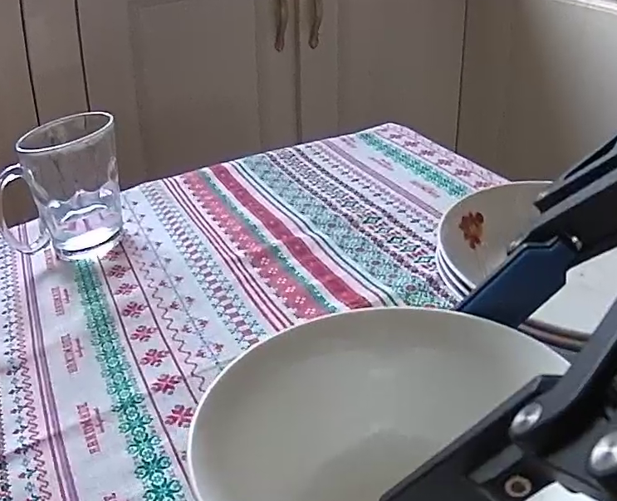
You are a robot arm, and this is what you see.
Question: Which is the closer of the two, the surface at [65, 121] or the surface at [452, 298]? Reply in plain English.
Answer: Of the two, the surface at [65, 121] and the surface at [452, 298], the one nearest the camera is the surface at [452, 298].

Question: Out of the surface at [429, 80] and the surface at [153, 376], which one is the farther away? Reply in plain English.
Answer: Seen from the camera, of the surface at [429, 80] and the surface at [153, 376] the further one is the surface at [429, 80].

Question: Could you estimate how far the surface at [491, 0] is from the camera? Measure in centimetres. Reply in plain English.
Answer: From where the picture was taken, the surface at [491, 0] is about 112.8 cm away.

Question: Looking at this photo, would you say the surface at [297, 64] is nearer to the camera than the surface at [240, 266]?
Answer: No

